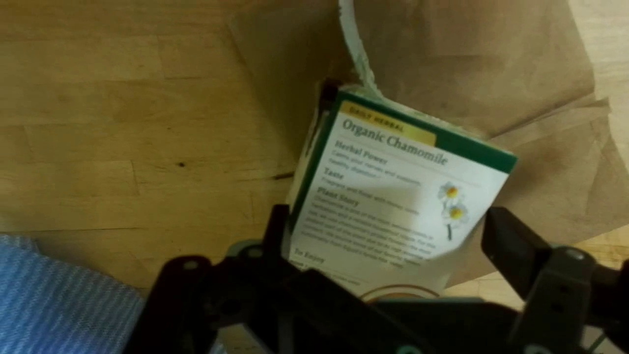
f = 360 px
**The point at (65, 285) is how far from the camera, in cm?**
24.1

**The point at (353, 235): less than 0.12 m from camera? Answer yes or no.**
no

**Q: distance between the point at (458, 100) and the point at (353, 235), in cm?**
10.4

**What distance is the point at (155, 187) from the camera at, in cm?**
22.6

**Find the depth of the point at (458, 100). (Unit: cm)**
20.4

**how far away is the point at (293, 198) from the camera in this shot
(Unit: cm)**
16.4

